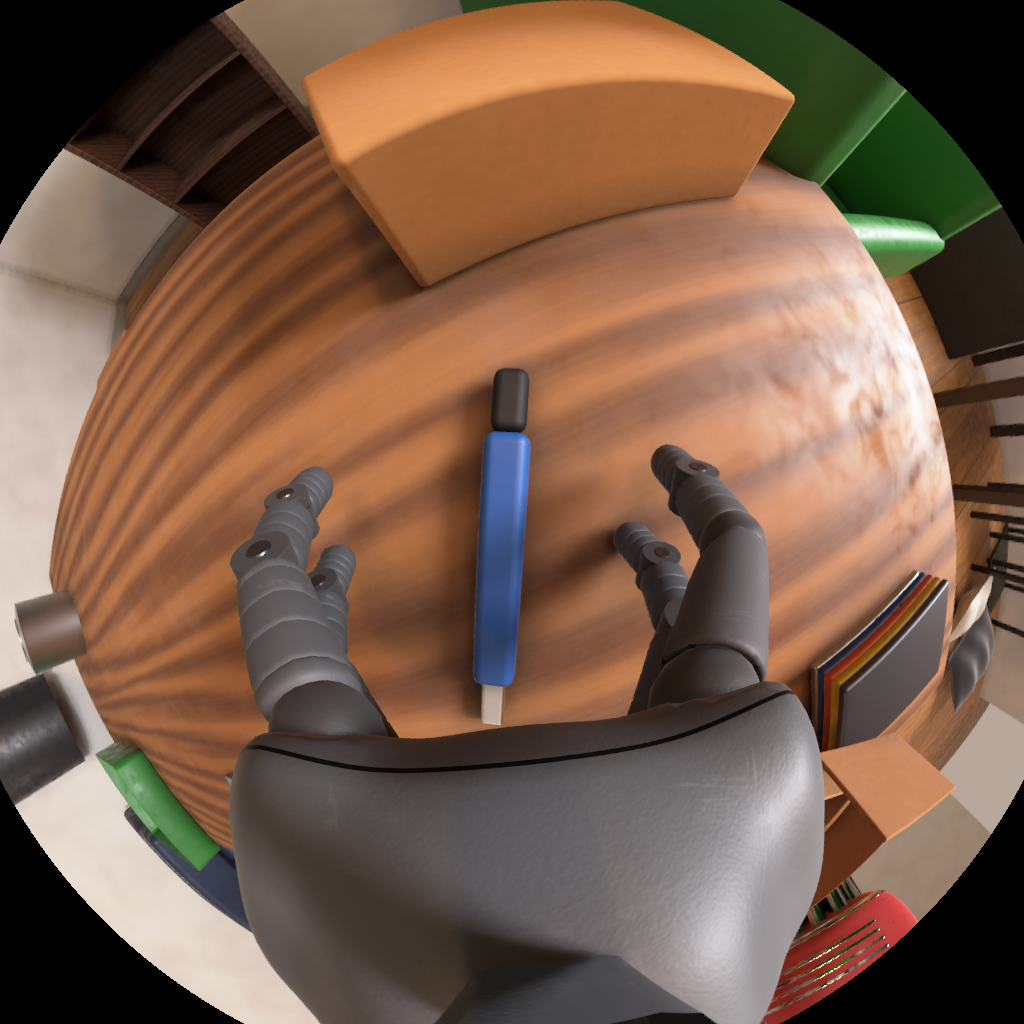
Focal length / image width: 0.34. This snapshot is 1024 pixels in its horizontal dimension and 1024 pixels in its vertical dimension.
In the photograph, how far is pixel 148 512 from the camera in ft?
0.65

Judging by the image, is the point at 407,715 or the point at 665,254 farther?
the point at 407,715

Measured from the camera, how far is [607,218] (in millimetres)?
143

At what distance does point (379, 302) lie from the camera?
0.526 ft

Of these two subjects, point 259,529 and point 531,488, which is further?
point 531,488

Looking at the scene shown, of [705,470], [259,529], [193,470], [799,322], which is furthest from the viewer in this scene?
[193,470]

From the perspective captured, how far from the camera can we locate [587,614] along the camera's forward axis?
16.3 centimetres

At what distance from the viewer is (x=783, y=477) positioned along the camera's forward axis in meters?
0.15

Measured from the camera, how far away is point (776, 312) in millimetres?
137

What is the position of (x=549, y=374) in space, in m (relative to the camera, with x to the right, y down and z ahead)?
(0.018, -0.065, 0.155)

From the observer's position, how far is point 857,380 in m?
0.13

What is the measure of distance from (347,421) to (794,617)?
27.7 cm

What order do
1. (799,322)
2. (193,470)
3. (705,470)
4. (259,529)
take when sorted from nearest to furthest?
(259,529), (705,470), (799,322), (193,470)

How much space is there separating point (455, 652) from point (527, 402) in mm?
130

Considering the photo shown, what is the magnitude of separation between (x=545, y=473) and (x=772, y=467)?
12.2 centimetres

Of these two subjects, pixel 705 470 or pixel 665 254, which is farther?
pixel 665 254

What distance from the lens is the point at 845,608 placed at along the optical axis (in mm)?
145

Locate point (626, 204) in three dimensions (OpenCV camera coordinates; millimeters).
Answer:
(62, -168, 130)

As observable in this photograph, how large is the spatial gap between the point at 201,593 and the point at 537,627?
0.26 meters

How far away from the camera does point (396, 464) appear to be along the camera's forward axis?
167mm

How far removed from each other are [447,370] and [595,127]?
136 mm

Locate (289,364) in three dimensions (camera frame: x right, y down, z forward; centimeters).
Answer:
(-13.6, -9.0, 16.9)

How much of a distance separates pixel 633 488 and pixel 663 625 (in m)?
0.07
